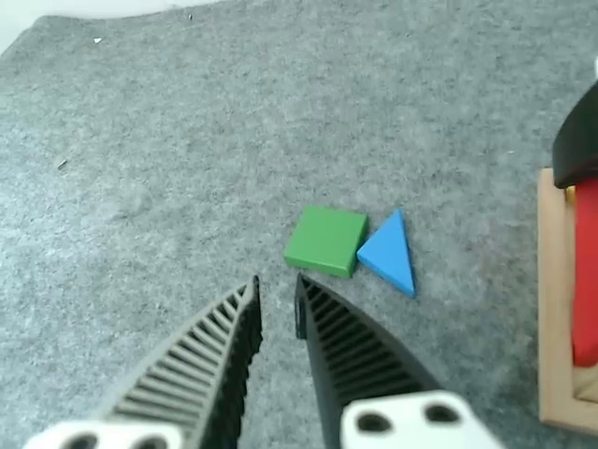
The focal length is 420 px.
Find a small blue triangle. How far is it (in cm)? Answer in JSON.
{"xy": [390, 253], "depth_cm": 18.6}
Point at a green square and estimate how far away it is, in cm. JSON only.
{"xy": [325, 240], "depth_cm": 19.3}
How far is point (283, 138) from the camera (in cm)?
24.9
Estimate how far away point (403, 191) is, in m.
0.218
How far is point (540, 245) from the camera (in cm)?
17.9
